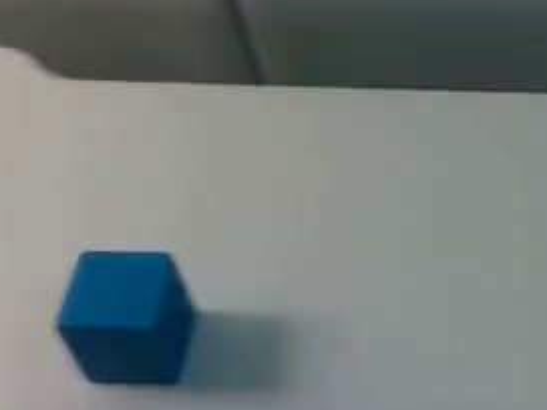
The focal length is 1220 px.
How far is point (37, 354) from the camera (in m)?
0.65
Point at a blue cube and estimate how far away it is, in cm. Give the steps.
Position in the image: (127, 316)
Opposite edges: (59, 315), (194, 319)
Size in pixels = √((194 - 59)² + (319 - 315)²) = 135 px
Actual size ≈ 7.0 cm
Depth = focal length · actual size / size in pixels = 1220 · 7.0 / 135 = 63.3 cm
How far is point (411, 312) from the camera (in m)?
0.63
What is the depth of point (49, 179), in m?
0.73
